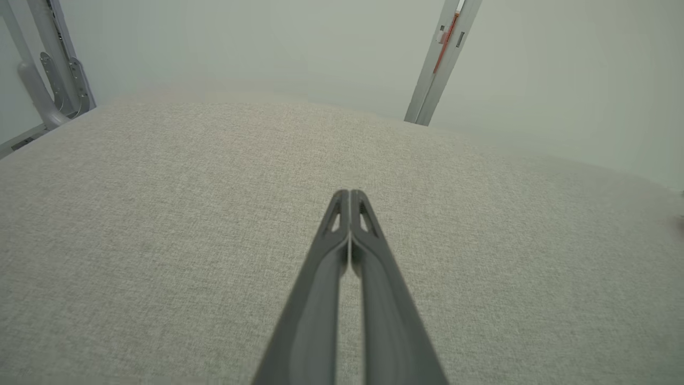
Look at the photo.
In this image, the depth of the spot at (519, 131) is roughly 74.5 cm.
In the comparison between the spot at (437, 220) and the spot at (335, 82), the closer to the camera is the spot at (437, 220).
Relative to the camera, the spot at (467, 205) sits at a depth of 27.6 cm.
